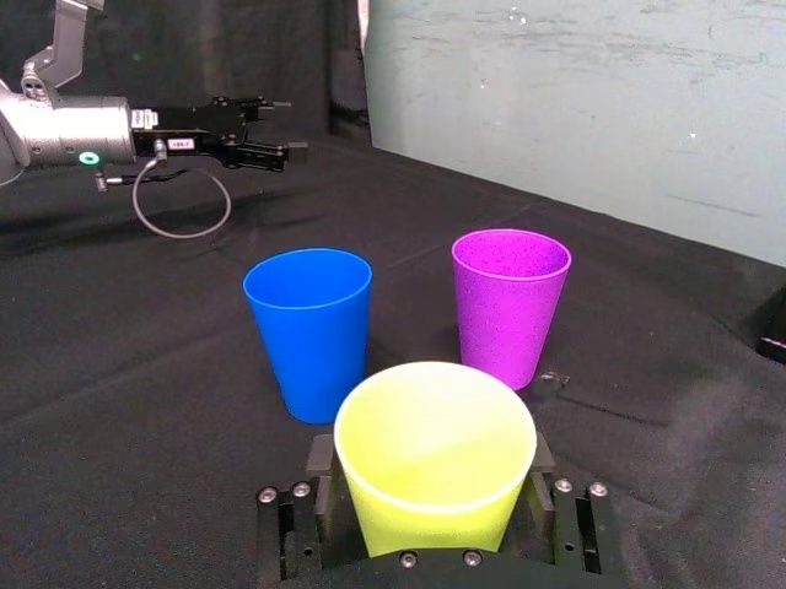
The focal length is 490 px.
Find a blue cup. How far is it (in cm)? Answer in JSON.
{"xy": [310, 295], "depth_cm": 27.9}
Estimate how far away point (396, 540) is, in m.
0.148
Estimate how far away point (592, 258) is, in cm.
43.6
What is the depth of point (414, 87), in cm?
107.1
